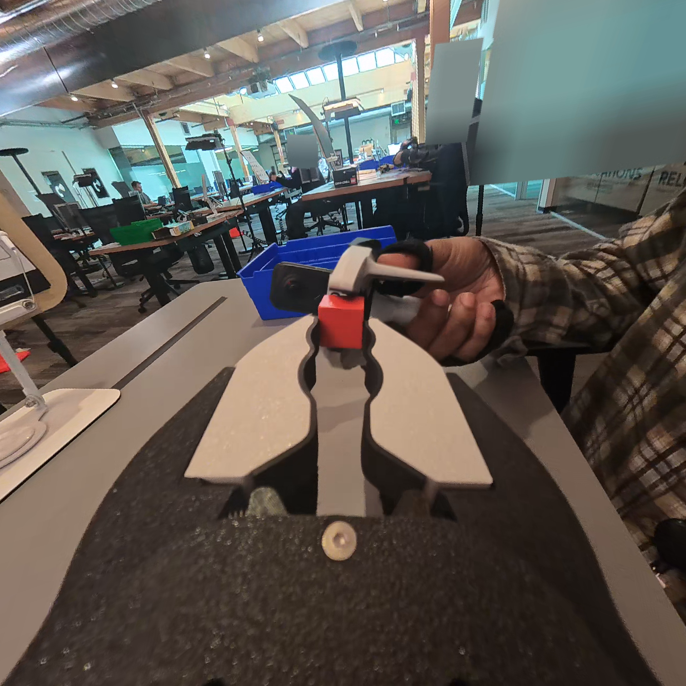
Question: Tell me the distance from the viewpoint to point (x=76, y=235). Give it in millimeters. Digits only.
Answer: 3648

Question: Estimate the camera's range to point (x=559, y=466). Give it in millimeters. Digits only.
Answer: 235

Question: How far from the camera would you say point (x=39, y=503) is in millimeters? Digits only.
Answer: 292

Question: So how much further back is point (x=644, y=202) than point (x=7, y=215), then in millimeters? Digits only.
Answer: 2026

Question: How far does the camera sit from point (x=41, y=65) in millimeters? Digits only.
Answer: 3713

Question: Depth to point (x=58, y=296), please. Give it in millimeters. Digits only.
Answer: 396

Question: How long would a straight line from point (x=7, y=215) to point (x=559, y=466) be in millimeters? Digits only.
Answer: 662

